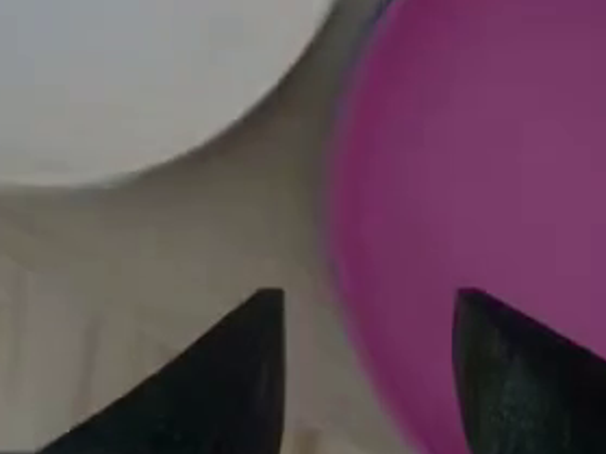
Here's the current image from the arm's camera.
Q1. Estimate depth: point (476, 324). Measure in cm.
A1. 9.3

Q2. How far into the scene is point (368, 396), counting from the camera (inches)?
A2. 9.2

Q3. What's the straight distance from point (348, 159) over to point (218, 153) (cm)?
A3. 5.1

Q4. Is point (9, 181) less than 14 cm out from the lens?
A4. No.

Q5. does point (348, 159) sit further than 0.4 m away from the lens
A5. No.

